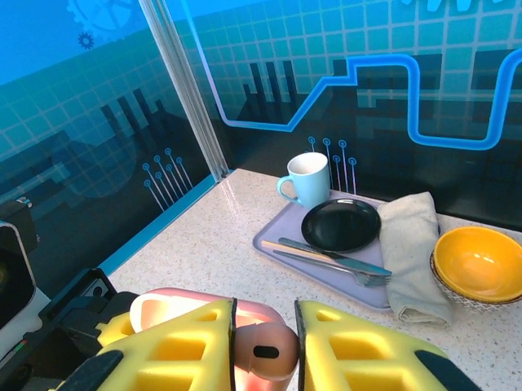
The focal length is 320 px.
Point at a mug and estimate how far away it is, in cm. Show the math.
Position in the image: (308, 171)
Edge pixels: (303, 153), (303, 205)
Size in the image = 205 - 153 = 52 px
True size ≈ 11.2 cm
Distance = focal length × true size / size in the image = 320 × 11.2 / 52 = 68.9 cm
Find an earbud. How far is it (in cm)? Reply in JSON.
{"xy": [265, 346], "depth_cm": 8.4}
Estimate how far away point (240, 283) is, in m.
0.591
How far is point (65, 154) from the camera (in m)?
0.660
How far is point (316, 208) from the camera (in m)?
0.666
